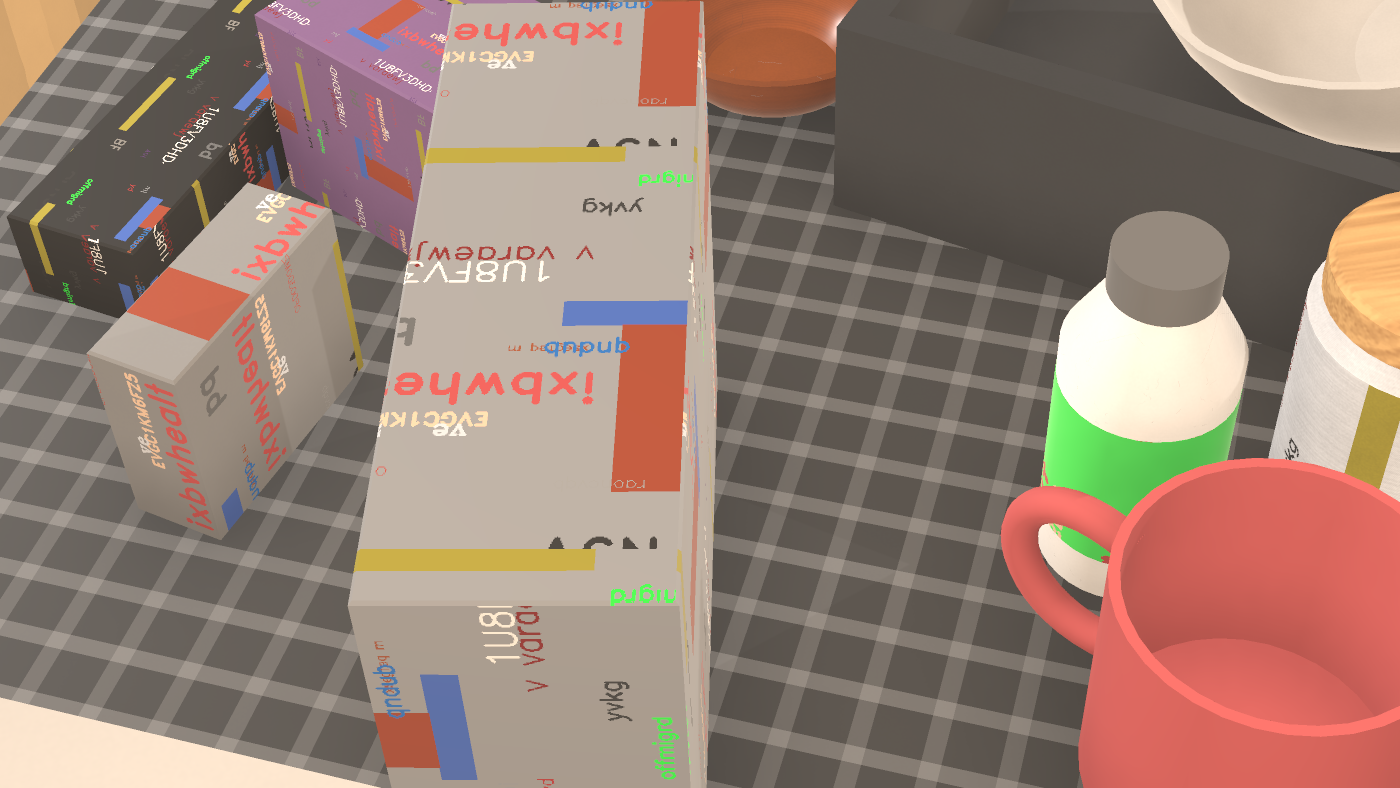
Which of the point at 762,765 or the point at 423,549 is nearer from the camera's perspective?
the point at 423,549

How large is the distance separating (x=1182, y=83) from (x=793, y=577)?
26.4cm

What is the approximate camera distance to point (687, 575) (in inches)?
18.49

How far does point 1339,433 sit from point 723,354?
0.20 m

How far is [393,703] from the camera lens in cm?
46.1

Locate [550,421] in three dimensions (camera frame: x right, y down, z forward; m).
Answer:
(-0.032, 0.006, 0.469)

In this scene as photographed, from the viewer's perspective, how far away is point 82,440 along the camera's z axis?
67.2 centimetres

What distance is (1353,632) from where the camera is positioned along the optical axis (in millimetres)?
575

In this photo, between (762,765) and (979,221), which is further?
(979,221)

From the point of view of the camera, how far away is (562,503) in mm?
453

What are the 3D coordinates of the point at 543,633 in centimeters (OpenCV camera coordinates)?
(-3.2, 4.9, 44.1)

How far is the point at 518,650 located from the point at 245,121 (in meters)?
0.33

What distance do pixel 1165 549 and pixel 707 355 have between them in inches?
5.26

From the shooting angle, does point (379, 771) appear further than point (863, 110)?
No

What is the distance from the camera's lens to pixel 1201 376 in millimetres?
558

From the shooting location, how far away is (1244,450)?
65.4 cm

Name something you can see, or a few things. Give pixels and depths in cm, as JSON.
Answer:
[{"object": "bottle", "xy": [1142, 378], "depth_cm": 55.8}, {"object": "mug", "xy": [1234, 624], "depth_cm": 59.6}]

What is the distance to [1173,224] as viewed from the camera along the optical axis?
21.99 inches
